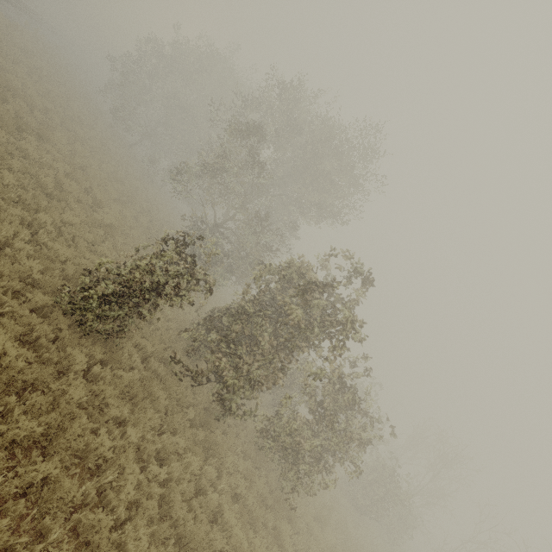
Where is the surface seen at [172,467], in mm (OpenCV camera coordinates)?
(-2615, 4829, 6945)

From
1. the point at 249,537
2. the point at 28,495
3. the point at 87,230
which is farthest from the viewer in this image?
the point at 87,230

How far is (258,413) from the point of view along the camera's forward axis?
47.4 ft

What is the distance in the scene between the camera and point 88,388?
21.3 ft

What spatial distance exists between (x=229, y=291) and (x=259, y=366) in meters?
27.1

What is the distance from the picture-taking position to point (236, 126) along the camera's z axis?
16.5 metres

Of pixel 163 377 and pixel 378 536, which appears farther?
pixel 378 536

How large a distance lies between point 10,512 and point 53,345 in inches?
122

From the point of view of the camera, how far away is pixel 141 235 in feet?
56.1

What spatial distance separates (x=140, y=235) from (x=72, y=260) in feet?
27.8

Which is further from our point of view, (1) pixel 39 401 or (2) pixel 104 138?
(2) pixel 104 138

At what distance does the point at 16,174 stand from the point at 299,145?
1793 centimetres

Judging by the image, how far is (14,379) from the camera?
525 centimetres

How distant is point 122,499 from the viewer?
211 inches

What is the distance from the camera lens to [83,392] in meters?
5.45

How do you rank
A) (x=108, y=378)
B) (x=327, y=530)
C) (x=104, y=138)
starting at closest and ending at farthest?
(x=108, y=378) → (x=327, y=530) → (x=104, y=138)

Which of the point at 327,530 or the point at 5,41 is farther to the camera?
the point at 5,41

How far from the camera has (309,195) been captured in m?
19.9

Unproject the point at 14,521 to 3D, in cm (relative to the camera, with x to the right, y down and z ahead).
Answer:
(-376, 353, 397)

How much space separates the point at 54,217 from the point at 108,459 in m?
7.75

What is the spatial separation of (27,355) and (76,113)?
942 inches

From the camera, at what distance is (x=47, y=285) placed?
7137mm

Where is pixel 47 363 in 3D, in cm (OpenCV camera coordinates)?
(-467, 179, 565)
